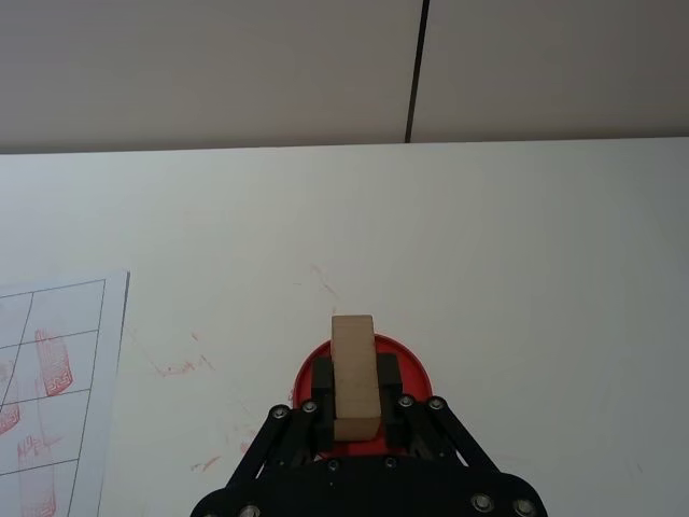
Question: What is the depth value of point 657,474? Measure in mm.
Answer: approximately 193 mm

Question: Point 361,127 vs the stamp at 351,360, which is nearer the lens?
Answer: the stamp at 351,360

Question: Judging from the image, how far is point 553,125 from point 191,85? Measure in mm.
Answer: approximately 268 mm

